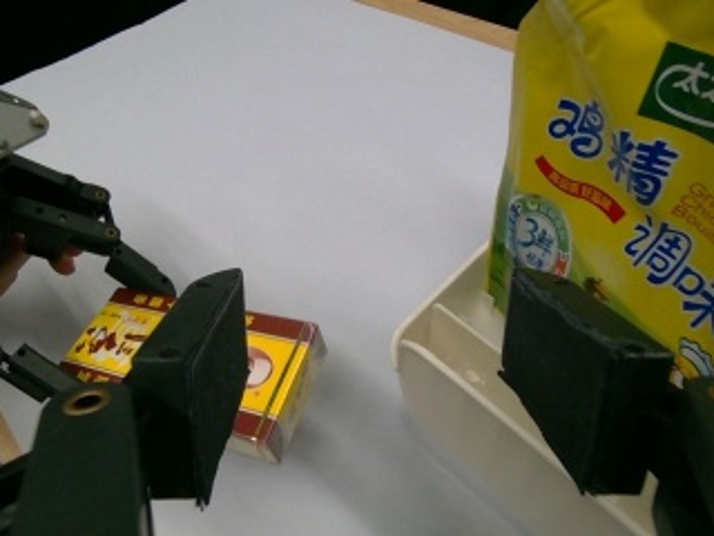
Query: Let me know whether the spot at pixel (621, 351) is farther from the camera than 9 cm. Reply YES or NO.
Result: NO
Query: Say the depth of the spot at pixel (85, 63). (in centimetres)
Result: 52.0 cm
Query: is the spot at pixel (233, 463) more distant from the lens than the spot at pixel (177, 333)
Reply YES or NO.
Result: YES
